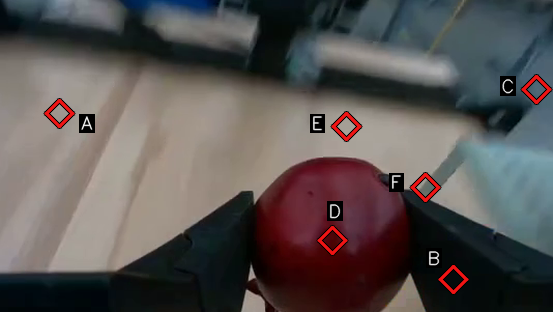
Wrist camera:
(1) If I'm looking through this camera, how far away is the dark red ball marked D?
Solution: Roughly 8.5cm
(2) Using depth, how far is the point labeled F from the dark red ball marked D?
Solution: Roughly 23.3cm
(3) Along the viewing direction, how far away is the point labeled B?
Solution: Roughly 7.2cm
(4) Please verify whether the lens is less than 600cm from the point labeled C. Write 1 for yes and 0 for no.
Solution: 1
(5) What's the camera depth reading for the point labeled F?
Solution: Roughly 28.7cm
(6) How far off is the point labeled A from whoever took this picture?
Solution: Roughly 40.4cm
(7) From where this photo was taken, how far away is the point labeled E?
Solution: Roughly 48.9cm
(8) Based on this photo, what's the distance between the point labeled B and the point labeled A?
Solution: Roughly 45.0cm
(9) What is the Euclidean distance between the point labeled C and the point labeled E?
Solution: Roughly 309.7cm
